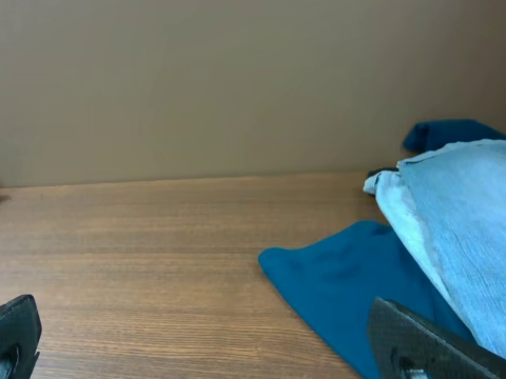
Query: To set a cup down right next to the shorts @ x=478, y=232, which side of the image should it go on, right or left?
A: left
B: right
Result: B
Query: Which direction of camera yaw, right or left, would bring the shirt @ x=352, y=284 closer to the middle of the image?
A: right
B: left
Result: A
